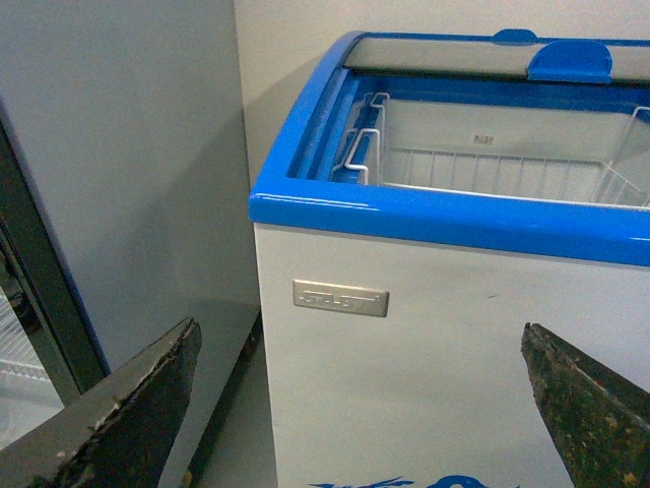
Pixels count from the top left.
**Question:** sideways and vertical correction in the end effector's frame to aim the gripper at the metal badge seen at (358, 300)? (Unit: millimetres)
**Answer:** 16 millimetres to the right, 116 millimetres down

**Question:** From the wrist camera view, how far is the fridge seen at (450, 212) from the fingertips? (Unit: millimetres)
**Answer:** 173 millimetres

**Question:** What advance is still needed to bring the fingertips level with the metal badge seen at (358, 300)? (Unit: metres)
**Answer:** 0.168 metres

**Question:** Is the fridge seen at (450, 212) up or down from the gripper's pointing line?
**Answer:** down

